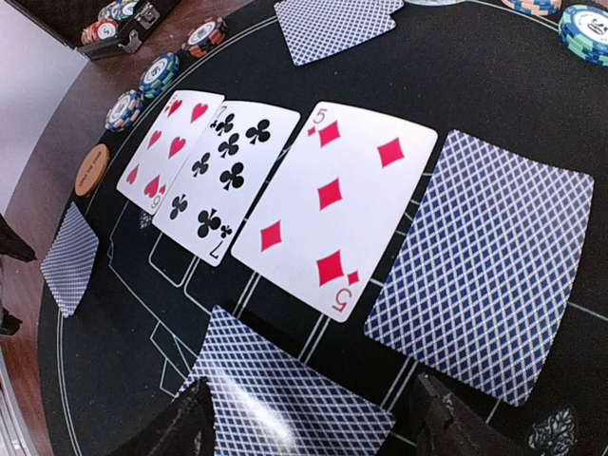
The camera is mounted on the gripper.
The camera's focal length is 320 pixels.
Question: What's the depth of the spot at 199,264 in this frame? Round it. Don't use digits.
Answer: Six inches.

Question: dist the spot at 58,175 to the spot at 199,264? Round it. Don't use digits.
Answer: Eleven inches.

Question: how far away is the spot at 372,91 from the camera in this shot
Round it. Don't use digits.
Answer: Six inches.

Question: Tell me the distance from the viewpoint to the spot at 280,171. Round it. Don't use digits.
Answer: Six inches.

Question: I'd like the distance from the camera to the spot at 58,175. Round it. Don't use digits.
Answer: Eleven inches.

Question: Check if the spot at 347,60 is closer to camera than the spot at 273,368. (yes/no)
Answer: No.

